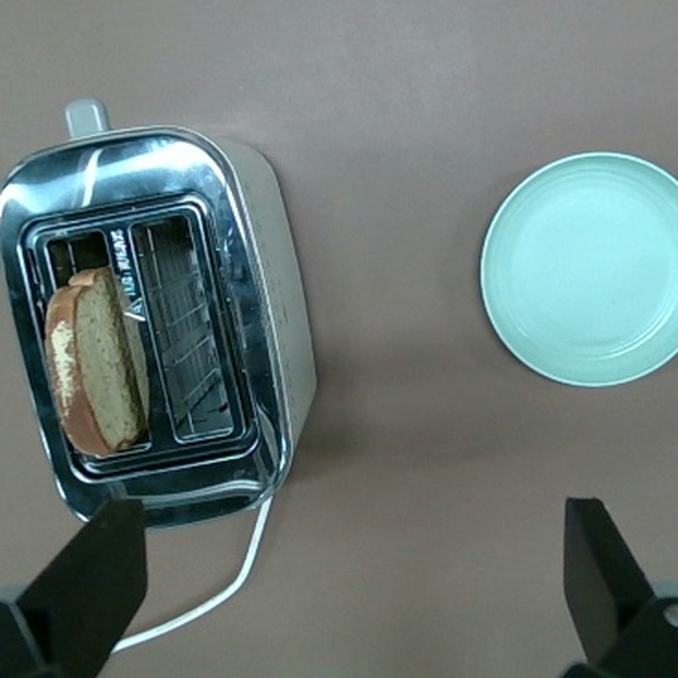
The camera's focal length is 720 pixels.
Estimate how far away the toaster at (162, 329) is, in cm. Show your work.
True span ≈ 24.6 cm
Opposite edges: (123, 129), (201, 520)
Span in pixels = √((201 - 123)² + (520 - 129)²) = 399 px
Depth = focal length × true span / span in pixels = 720 × 24.6 / 399 = 44.4 cm
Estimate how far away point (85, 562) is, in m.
0.12
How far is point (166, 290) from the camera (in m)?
0.47
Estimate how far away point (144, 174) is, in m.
0.42
